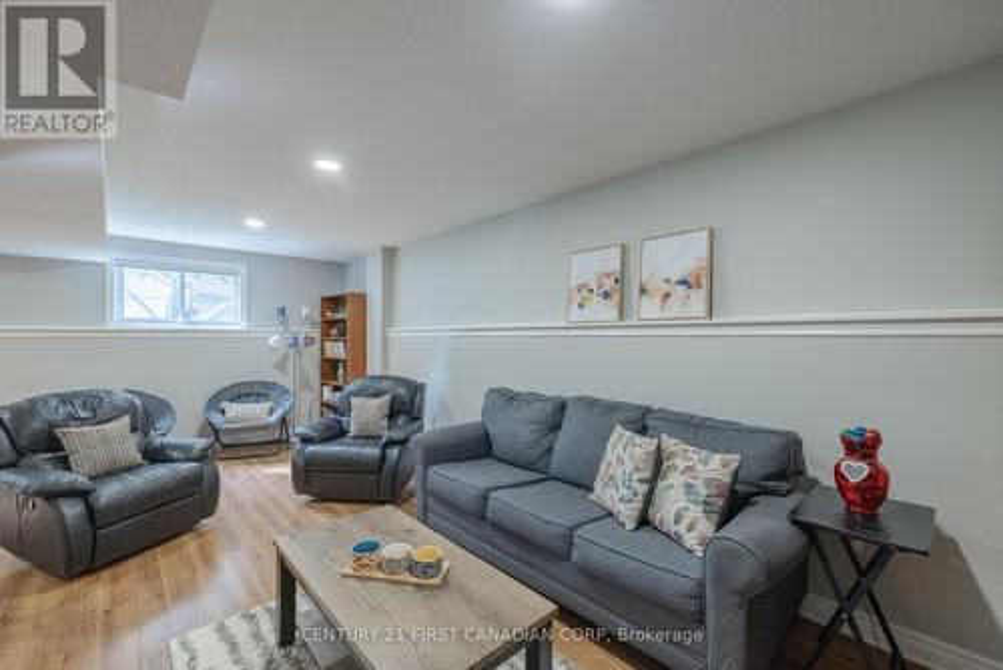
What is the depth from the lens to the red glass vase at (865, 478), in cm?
164.7
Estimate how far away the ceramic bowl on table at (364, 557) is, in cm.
173.5
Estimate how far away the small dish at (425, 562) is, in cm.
162.9
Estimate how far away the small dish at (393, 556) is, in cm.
164.4
